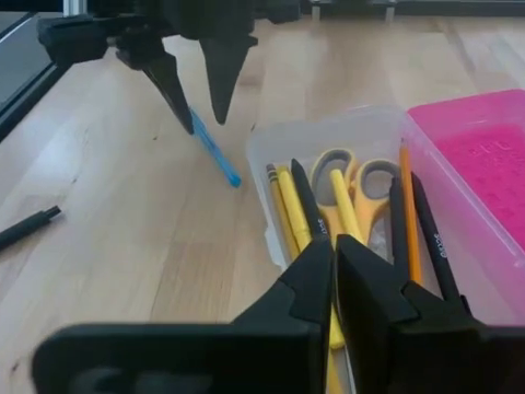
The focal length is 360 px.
Wedging a spacer between the blue pen at x=221, y=162 and the yellow-handled scissors at x=370, y=201, should it be placed just right or left of the blue pen at x=221, y=162 in the image?
[A] left
[B] right
[B]
If the orange pen at x=406, y=175 tows the blue pen at x=221, y=162 behind it, which way is the pair heading in the image, right or left?
[A] left
[B] right
[B]
In the camera's view, shifting the gripper which way, left or right, would widen the sideways gap to the orange pen at x=406, y=175?
[A] right
[B] left
[B]
Would pulling the yellow-handled scissors at x=370, y=201 to the left bring it closer to the centre of the photo?
[A] yes
[B] no
[A]
